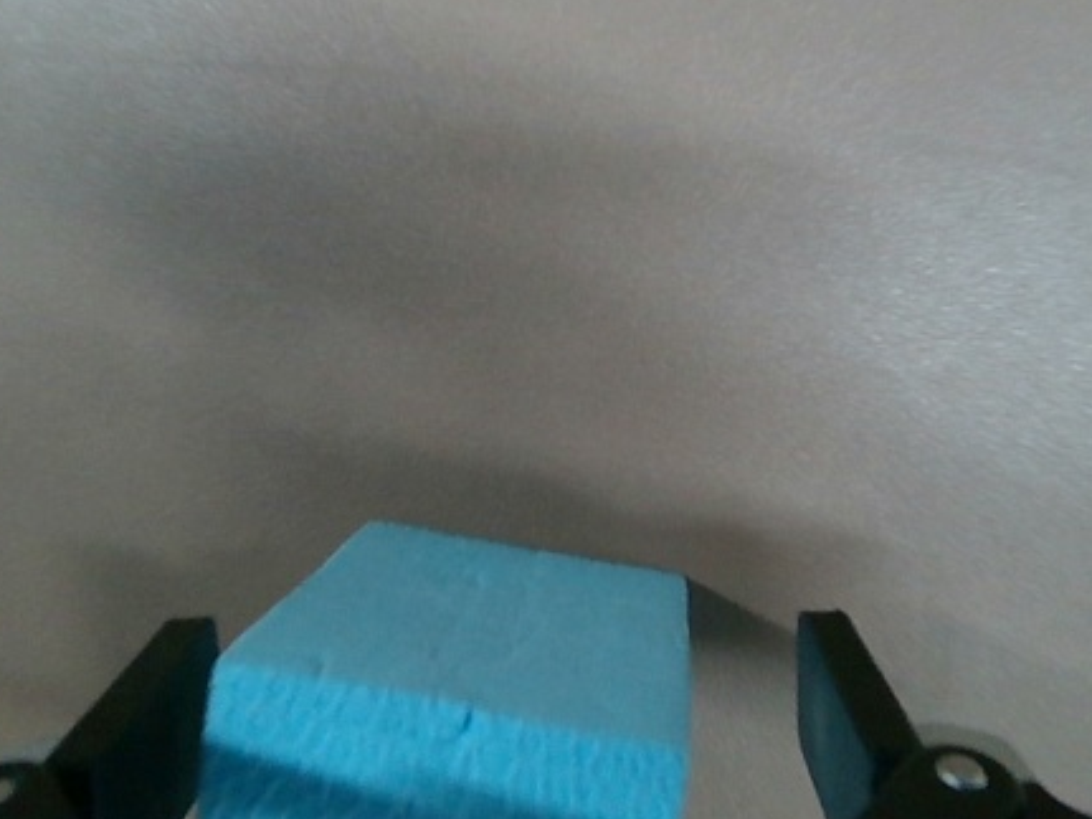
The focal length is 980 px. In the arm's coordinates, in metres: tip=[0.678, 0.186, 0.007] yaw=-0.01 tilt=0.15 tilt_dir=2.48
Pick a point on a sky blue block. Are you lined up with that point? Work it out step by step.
Sky blue block: pixel (457, 688)
Spot straight below the gripper: (511, 627)
Offset right in the picture ≈ 0.001 m
Offset up in the picture ≈ 0.009 m (measured parallel to the ground, though from here the point appears below the landing spot)
Picture right, in the arm's axes = (cos(yaw), sin(yaw)) = (cos(-0.01), sin(-0.01)) = (1.000, -0.010)
Picture up, in the arm's axes = (-sin(yaw), cos(yaw)) = (0.010, 1.000)
Move = offset right × picture right + offset up × picture up = 0.001 × (1.000, -0.010) + 0.009 × (0.010, 1.000) = (0.001, 0.009) m
Target = tip + move = (0.678, 0.186) + (0.001, 0.009) = (0.679, 0.195) m
Length of the move = √(0.001² + 0.009²) = 0.009 m
Lined up (within 0.02 m)? 0.009 < 0.02, so yes
